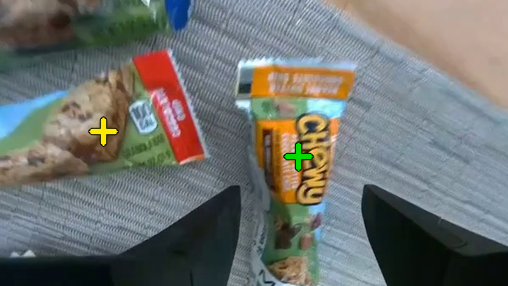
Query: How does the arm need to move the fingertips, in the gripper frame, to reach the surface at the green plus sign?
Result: Left: 0.2 cm, up: 1.8 cm and back: 0.2 cm.
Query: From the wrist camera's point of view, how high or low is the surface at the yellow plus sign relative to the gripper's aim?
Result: Up: 2.9 cm.
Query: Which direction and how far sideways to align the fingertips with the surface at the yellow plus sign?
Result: Left: 6.8 cm.
